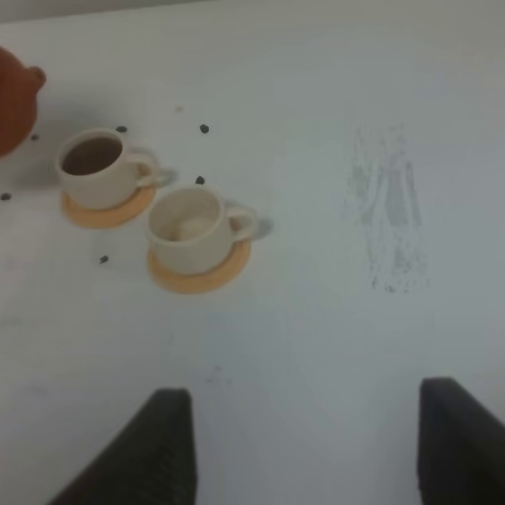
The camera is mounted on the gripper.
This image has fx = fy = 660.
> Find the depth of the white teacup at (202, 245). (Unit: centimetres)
Roughly 42.7 cm.
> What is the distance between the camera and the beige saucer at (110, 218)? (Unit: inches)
Roughly 19.6 in.
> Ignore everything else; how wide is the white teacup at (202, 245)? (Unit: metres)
Roughly 0.058 m.
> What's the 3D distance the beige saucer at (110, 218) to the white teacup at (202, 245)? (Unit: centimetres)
Roughly 10.6 cm.
